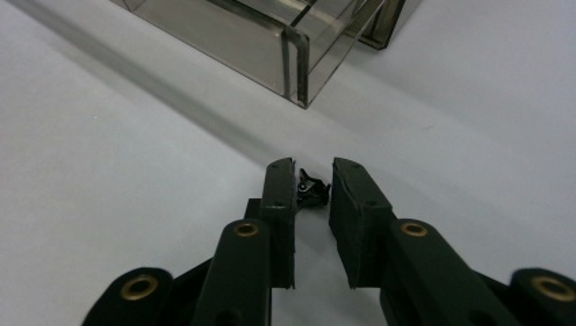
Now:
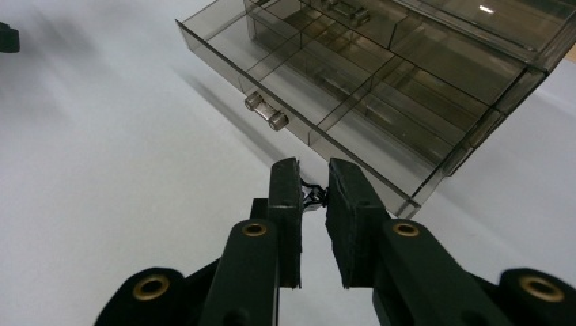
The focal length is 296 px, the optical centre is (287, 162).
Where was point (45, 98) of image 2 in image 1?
out of view
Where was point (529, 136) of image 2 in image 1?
out of view
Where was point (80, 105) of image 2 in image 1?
out of view
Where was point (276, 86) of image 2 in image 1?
out of view
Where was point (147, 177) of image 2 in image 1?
out of view
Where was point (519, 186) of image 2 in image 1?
[481, 50]
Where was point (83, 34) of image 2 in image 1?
out of view
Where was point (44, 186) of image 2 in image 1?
out of view
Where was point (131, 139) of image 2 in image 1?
out of view
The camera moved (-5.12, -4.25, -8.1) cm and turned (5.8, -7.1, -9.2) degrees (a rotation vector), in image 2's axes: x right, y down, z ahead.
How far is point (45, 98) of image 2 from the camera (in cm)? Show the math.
Match in image 1: out of view, so can't triangulate
Depth by eye ≈ 28.3 cm
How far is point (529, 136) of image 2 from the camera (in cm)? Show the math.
Match in image 1: out of view, so can't triangulate
Depth by eye ≈ 24.2 cm
